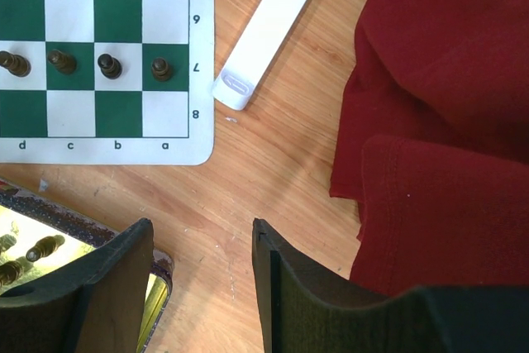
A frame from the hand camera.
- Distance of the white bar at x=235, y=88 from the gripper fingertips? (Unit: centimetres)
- 14.1 cm.
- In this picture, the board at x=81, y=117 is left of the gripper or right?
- Left.
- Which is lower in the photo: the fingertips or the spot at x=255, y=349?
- The spot at x=255, y=349.
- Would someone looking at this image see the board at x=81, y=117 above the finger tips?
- Yes.
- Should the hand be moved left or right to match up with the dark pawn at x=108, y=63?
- Left.
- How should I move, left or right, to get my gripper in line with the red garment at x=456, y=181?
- Right.
